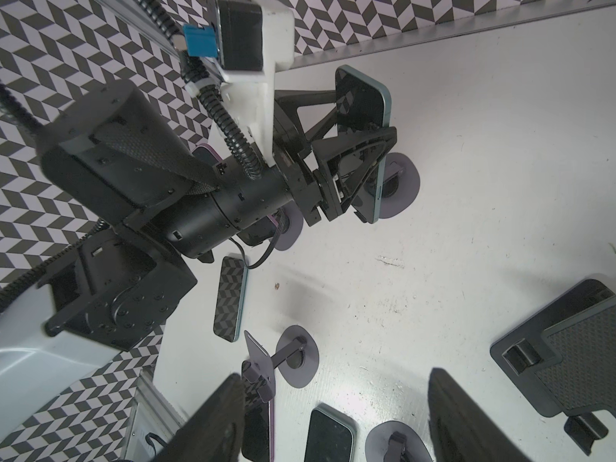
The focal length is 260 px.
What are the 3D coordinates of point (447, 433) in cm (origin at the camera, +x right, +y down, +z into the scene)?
(4.3, 5.8, 7.6)

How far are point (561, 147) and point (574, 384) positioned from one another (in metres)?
0.22

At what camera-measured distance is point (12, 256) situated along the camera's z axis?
47.3cm

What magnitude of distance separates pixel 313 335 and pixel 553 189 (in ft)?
1.08

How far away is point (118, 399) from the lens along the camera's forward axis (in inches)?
25.23

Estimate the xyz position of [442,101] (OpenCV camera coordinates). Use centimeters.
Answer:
(17.7, -15.9, 33.9)

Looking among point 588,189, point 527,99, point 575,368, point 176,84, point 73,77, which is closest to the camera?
point 575,368

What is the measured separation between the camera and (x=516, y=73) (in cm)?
29.8

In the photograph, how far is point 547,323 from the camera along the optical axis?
0.780ft

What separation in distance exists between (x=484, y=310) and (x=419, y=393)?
11.6cm

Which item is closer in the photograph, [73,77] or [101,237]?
[101,237]

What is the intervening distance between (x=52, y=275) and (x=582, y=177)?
1.491 ft

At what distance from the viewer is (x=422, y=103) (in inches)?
13.94

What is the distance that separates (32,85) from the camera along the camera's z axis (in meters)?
0.46

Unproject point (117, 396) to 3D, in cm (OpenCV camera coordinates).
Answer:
(-47.1, 38.2, 63.8)

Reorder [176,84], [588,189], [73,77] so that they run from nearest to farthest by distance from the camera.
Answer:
1. [588,189]
2. [73,77]
3. [176,84]

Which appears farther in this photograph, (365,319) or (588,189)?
(365,319)

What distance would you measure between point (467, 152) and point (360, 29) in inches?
9.50

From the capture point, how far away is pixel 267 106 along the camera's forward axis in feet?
0.59

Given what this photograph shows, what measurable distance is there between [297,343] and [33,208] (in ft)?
1.72

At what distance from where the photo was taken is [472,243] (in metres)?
0.29

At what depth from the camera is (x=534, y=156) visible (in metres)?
0.27

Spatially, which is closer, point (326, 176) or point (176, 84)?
point (326, 176)
